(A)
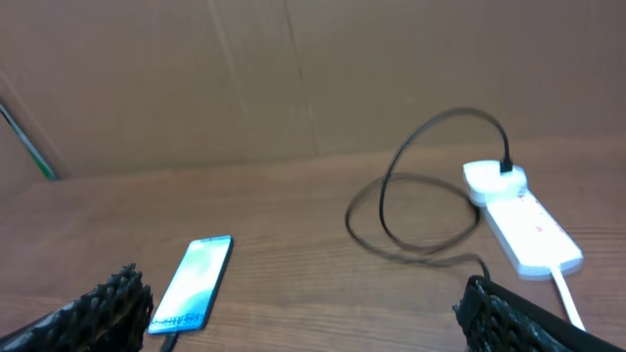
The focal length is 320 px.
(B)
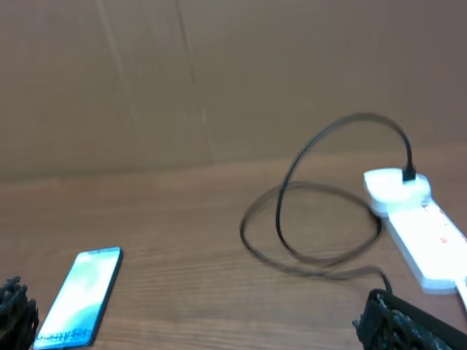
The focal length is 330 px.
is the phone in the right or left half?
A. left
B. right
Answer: A. left
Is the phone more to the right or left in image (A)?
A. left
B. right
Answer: A. left
